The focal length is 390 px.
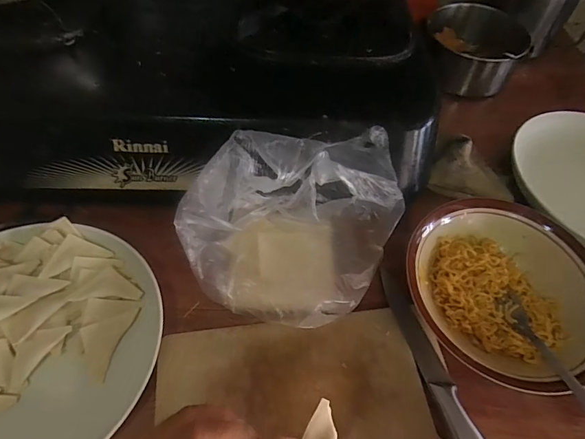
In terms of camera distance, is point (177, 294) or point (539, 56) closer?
point (177, 294)

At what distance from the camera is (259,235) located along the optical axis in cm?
37.8

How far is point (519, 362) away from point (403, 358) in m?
0.092

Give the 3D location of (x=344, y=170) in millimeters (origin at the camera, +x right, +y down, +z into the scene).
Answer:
(41, -38, 302)

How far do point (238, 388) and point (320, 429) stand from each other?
0.441 feet

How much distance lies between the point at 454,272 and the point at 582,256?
11.9 cm

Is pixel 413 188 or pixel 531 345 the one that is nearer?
pixel 531 345

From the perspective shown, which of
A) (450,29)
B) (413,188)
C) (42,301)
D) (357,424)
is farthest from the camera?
(450,29)

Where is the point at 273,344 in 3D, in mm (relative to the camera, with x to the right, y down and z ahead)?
(-17, 110, 339)

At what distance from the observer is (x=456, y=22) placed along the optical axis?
578 millimetres

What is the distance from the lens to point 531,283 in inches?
14.91

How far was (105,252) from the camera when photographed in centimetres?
36.7

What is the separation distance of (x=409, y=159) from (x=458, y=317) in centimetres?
16.3

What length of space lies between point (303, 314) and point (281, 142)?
5.70 inches

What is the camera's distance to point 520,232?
0.386 metres

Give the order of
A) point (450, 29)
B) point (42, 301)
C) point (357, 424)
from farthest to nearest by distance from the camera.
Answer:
point (450, 29) > point (42, 301) > point (357, 424)

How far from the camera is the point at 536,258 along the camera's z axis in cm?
37.9

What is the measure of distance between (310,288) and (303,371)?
0.071 m

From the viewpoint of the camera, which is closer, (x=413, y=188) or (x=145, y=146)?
(x=145, y=146)

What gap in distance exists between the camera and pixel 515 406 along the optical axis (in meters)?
0.328

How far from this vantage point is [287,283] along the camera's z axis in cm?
35.2

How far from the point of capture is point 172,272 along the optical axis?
0.380 meters

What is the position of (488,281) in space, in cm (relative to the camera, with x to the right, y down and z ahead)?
(18.3, 5.8, 36.0)
